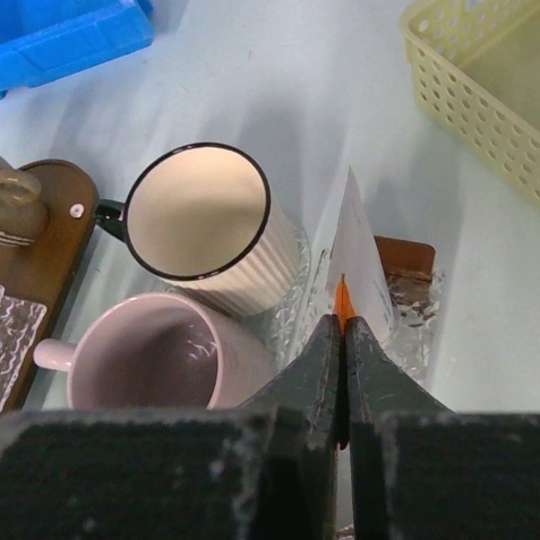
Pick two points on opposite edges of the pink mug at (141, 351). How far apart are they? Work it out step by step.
True size ≈ 13.4 cm
Opposite edges: (34, 352), (266, 350)
Size in pixels = √((266 − 34)² + (352 − 350)²) = 232 px
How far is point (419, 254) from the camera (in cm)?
27.4
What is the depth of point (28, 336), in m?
0.341
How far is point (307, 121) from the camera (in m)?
0.407
